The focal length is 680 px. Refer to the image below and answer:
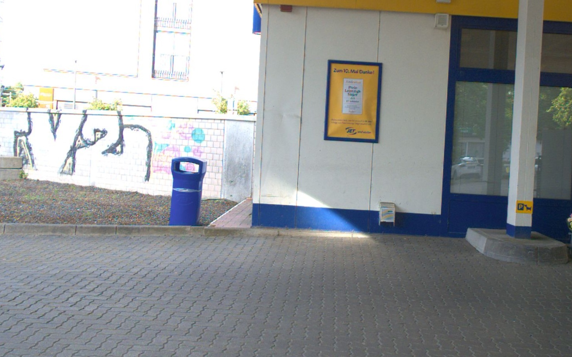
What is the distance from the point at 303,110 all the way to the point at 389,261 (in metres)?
2.47

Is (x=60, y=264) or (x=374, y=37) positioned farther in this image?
(x=374, y=37)

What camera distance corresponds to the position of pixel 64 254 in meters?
8.18

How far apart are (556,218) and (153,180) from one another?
9.30m

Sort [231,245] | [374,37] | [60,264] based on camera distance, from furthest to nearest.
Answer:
[374,37]
[231,245]
[60,264]

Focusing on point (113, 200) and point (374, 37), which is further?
point (113, 200)

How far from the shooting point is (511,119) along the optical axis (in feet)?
29.9

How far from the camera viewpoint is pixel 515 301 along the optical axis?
6.20 meters

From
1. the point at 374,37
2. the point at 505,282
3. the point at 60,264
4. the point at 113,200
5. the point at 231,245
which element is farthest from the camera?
the point at 113,200

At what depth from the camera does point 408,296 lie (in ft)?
20.8

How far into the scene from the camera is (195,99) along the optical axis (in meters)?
39.9

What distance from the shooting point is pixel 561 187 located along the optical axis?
9.18 m

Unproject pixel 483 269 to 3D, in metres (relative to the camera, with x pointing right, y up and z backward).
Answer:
(2.17, -0.96, -7.39)

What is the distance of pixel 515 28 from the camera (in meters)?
9.02

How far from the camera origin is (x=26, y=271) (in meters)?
7.35

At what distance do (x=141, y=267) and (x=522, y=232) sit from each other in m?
4.53

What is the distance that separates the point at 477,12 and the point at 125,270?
5.50 metres

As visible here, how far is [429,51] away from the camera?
358 inches

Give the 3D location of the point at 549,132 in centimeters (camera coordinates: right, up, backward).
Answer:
(361, 60, -913)

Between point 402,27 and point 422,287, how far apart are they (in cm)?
390

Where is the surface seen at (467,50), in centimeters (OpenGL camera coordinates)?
(249, 167, -911)

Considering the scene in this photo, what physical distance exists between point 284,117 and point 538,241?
143 inches
